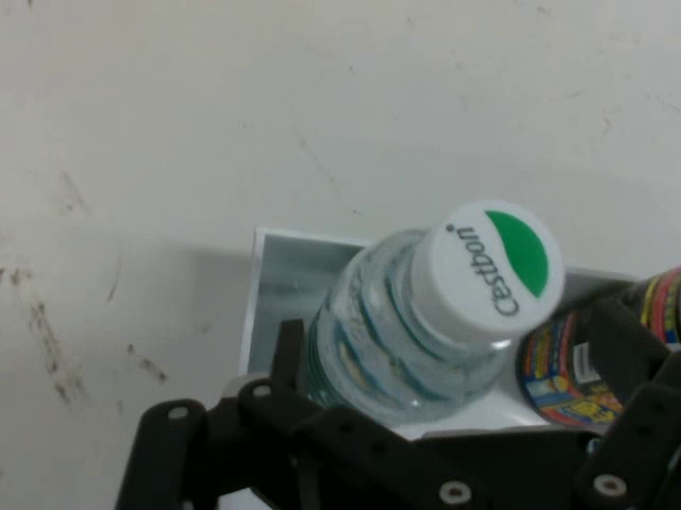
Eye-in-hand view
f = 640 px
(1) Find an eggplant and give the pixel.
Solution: Not visible
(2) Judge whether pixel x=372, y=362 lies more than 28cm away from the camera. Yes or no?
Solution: No
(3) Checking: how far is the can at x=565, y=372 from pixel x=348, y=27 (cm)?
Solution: About 23.1cm
